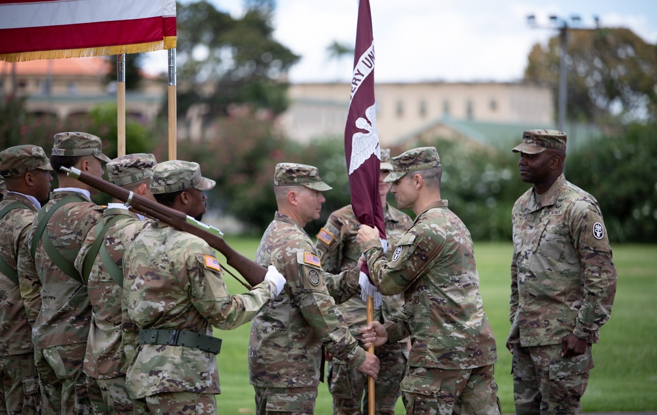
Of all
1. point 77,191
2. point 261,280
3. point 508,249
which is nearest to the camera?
point 261,280

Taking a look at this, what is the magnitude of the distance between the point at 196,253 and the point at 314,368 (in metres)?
2.09

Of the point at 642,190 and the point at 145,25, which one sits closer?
the point at 145,25

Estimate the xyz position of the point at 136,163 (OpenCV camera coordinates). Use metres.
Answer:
(-1.43, -0.33, 11.27)

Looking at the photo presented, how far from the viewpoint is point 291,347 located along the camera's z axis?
1088 centimetres

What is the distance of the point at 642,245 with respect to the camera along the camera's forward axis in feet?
229

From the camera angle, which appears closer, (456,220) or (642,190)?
(456,220)

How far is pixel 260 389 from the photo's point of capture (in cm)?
1108

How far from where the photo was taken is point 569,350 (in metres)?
11.9

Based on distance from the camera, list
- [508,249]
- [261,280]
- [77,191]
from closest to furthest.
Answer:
[261,280]
[77,191]
[508,249]

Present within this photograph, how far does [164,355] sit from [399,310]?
3.17 meters

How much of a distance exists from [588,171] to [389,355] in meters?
62.4

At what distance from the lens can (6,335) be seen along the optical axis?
12961 millimetres

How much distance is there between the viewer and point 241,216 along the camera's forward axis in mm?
77687

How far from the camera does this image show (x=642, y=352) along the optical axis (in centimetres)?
2289

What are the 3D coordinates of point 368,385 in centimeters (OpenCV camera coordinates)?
(31, 138, 1172)

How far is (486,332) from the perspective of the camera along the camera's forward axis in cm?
1091

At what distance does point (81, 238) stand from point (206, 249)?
2.46 meters

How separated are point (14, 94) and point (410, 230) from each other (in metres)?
37.6

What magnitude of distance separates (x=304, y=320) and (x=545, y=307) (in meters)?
2.32

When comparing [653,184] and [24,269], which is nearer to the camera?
[24,269]

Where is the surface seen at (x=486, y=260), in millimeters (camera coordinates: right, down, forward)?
(5528, 1854, 52969)

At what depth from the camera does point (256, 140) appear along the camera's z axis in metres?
78.9
